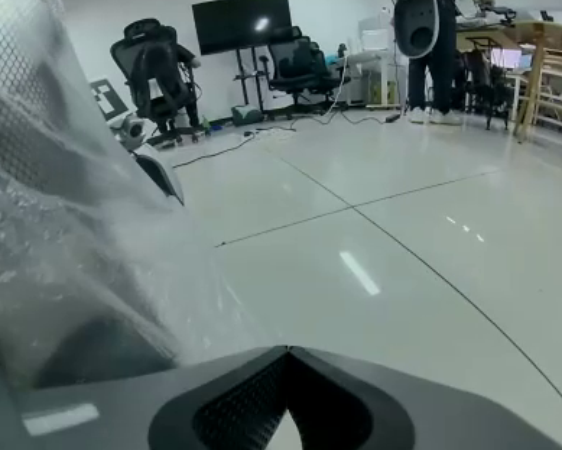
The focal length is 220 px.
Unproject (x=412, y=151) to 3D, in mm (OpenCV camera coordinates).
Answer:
(453, -265, 675)

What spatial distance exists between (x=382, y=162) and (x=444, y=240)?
1.287ft

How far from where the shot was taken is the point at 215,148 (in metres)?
1.269

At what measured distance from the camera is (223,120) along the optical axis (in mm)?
3132

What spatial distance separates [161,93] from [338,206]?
1.918 m

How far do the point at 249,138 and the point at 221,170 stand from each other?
731 millimetres

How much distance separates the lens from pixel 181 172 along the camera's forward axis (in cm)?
85.7

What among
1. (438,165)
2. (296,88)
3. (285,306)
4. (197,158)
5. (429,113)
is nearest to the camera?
(285,306)

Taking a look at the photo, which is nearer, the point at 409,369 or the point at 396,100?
the point at 409,369

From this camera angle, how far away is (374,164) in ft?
1.900

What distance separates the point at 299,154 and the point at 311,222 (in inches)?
19.89

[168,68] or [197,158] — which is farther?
[168,68]

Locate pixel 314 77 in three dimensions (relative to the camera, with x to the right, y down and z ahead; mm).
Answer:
(346, -1622, 2161)

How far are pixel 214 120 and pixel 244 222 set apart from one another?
326.6 centimetres

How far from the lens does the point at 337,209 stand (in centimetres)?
37.8

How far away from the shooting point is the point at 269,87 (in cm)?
236.1

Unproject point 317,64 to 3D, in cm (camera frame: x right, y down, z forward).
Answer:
(44.0, -207.6, 248.3)

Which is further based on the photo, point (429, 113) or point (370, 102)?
point (370, 102)

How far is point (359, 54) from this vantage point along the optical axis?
2408 mm

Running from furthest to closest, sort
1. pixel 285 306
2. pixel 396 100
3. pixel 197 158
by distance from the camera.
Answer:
pixel 396 100, pixel 197 158, pixel 285 306

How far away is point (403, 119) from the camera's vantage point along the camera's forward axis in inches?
62.94

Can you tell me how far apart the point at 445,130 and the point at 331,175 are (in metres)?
1.099

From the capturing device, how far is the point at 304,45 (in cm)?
236.8
